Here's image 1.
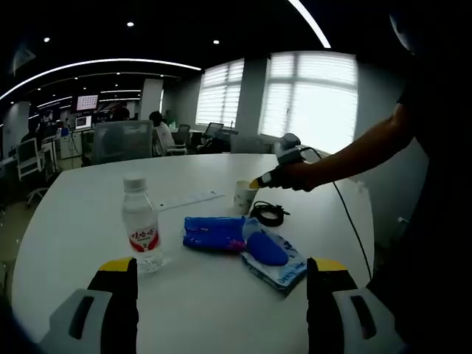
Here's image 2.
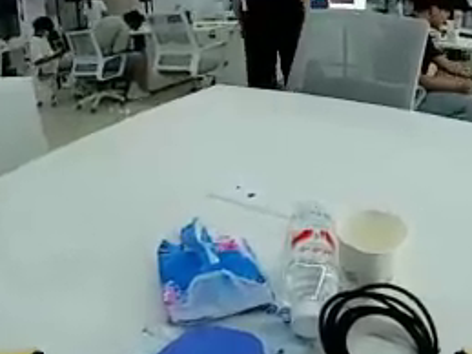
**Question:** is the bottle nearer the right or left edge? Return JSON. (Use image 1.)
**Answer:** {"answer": "left"}

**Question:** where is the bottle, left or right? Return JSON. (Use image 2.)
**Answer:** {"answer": "right"}

